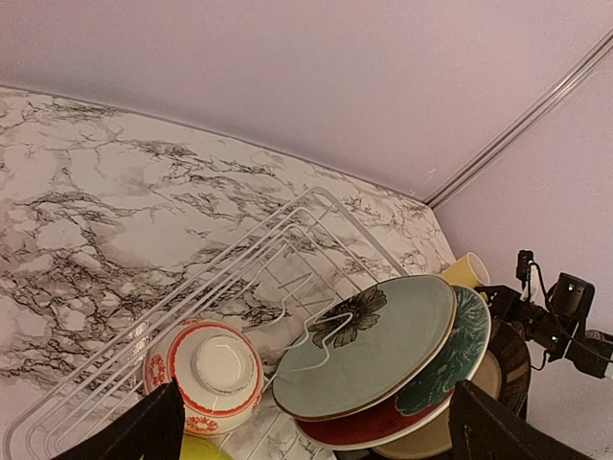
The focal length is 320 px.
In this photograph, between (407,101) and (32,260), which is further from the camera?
(407,101)

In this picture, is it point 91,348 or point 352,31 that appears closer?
point 91,348

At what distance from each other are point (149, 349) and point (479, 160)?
2.853 feet

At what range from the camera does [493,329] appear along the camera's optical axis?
0.303 m

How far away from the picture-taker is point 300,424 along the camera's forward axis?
0.258m

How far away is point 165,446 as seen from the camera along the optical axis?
3.08 inches

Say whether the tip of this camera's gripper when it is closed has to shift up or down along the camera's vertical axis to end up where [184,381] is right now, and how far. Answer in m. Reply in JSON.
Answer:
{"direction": "down", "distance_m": 0.057}

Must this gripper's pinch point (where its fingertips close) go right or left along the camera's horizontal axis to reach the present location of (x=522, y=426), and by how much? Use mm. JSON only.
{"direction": "right", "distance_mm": 51}

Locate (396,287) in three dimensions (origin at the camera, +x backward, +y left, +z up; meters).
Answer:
(-0.359, -0.095, -0.058)

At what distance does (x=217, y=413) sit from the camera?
0.220m

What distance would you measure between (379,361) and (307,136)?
476 mm

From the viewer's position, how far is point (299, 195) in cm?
54.7

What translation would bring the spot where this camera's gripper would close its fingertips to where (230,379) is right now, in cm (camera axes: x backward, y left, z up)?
(-13.4, 6.4, -5.6)

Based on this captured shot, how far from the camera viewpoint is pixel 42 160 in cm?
30.0

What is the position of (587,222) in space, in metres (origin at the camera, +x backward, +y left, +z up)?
(-0.561, -0.636, 0.032)

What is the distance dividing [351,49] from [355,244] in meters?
0.339

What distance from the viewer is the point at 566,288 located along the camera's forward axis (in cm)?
38.7

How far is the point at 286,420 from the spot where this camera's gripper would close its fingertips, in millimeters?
269

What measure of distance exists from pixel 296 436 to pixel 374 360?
142mm

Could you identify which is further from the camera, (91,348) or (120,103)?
(120,103)

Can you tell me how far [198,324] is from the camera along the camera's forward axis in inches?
10.07

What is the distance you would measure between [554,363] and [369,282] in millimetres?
516

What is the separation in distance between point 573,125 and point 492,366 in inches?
27.89

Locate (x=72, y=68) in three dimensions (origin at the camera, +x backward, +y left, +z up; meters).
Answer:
(-0.352, 0.365, 0.255)

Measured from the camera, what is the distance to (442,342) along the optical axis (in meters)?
0.218

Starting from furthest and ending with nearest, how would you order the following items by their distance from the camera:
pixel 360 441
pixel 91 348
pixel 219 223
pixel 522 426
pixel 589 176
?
pixel 589 176 > pixel 219 223 > pixel 91 348 > pixel 360 441 > pixel 522 426

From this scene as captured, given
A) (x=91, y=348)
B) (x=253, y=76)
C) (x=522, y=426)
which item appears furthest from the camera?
(x=253, y=76)
